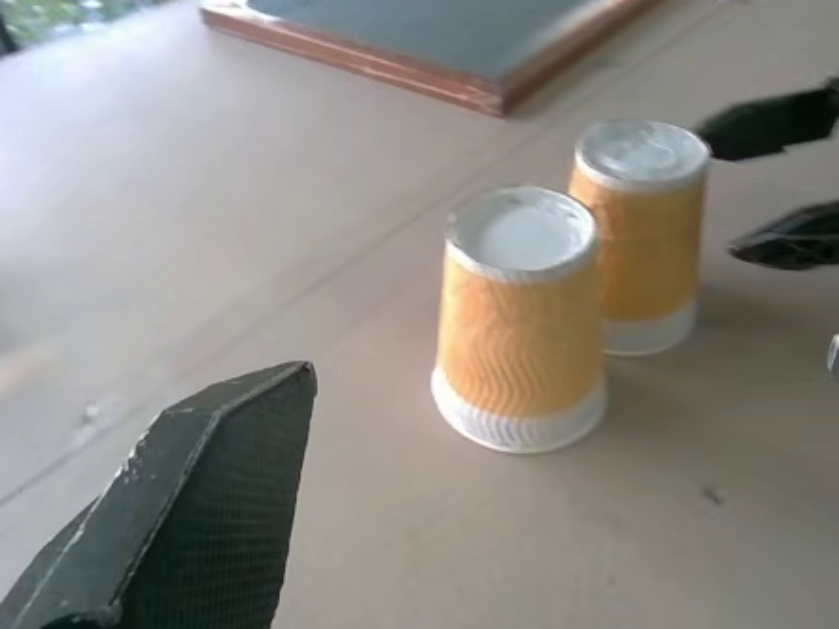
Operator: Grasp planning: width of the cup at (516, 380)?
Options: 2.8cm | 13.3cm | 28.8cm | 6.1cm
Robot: 6.1cm
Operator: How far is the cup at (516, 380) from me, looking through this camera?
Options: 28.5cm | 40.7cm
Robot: 28.5cm
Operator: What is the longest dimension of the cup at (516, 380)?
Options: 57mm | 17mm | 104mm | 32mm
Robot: 104mm
